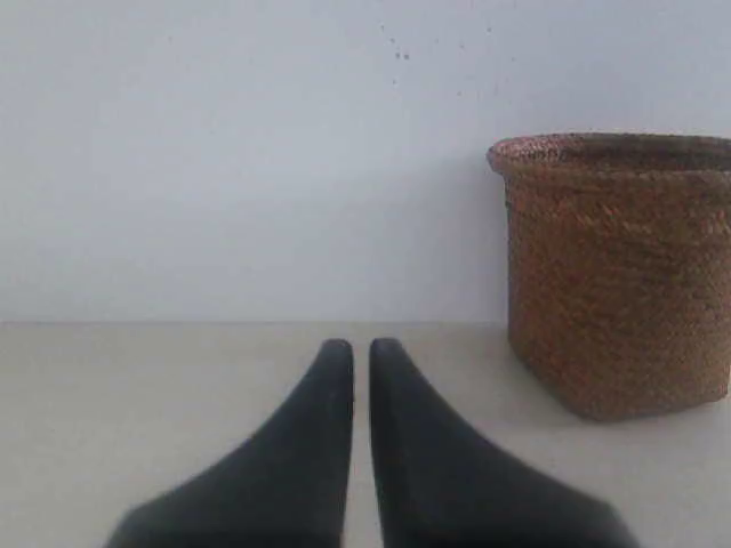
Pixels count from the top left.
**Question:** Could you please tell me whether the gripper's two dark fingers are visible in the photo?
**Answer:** Yes, both dark fingers are visible at the bottom.

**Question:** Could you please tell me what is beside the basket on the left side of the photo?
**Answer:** The basket is on the right, not the left.

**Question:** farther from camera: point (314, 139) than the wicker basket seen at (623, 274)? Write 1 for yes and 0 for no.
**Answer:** 1

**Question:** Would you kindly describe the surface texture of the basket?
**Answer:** A woven, wicker-like texture

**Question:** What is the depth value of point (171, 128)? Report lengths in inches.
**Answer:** The camera is 25.2 in from point (171, 128).

